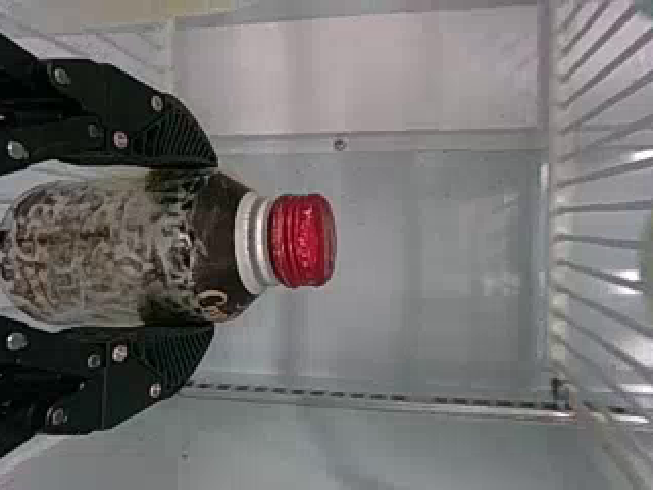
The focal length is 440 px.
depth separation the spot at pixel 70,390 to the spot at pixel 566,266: 15.4 centimetres
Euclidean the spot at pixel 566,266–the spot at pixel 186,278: 23.0 centimetres
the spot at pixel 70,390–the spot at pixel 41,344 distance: 1.7 centimetres
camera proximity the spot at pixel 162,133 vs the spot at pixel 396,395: the spot at pixel 162,133
